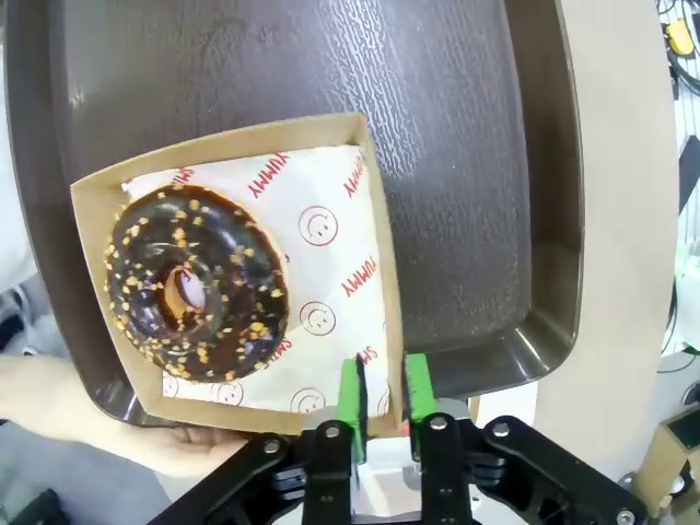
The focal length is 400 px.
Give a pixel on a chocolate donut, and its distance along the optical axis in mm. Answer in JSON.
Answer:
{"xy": [197, 286], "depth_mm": 157}

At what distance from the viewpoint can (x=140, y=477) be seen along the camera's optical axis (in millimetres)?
1638

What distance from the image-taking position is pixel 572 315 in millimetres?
185

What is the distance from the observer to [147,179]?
16.6 centimetres

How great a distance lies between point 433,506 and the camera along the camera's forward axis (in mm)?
72

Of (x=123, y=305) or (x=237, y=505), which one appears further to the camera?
(x=123, y=305)

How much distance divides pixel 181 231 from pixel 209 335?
0.140 feet

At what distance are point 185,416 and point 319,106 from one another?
180 millimetres

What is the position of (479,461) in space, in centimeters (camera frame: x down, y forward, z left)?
(5.4, 9.7, -3.6)

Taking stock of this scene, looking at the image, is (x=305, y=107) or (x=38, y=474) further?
(x=38, y=474)

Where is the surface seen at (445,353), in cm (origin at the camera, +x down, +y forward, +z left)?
(5.2, 23.1, -5.9)

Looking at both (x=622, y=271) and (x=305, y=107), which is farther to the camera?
(x=622, y=271)

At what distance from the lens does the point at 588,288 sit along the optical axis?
1.407 ft

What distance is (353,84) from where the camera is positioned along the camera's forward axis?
7.63 inches

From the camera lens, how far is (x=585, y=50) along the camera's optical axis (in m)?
0.344

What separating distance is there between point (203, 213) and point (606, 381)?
57.1cm

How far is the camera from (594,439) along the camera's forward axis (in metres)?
0.506

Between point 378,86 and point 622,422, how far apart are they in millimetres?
631
